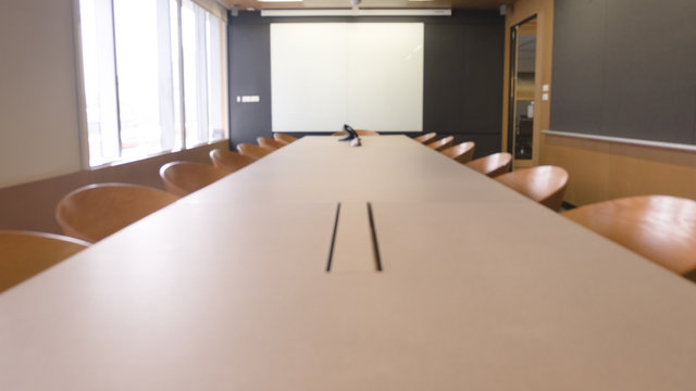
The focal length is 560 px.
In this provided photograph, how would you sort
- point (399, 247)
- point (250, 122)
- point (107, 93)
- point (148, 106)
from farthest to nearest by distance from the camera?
1. point (250, 122)
2. point (148, 106)
3. point (107, 93)
4. point (399, 247)

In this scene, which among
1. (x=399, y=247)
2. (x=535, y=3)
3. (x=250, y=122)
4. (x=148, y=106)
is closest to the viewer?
(x=399, y=247)

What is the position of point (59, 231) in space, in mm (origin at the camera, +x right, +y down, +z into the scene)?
(-2204, 278, 4293)

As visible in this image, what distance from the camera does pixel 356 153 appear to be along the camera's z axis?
4348 millimetres

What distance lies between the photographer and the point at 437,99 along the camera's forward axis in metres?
9.43

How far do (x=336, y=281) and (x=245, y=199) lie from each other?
3.67 ft

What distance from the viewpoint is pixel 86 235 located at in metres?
2.10

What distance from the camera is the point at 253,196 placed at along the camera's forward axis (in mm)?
2186

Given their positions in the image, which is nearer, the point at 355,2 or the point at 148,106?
the point at 148,106

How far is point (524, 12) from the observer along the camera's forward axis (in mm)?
8289

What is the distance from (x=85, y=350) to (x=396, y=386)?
0.42 metres

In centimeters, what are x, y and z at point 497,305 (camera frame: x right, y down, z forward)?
(24, 18, 91)

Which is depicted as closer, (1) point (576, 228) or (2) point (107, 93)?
(1) point (576, 228)

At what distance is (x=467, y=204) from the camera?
193cm

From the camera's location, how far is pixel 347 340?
0.77 meters

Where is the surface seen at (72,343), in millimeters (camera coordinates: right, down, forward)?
(-377, 203, 769)

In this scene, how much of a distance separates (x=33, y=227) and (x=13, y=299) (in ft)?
11.1

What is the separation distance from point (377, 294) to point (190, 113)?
7470 millimetres

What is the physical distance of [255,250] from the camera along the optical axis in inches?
51.6

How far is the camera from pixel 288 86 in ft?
30.9

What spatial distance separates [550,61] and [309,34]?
13.1 ft

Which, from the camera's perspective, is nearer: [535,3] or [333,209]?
[333,209]

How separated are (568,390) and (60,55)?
14.8 ft
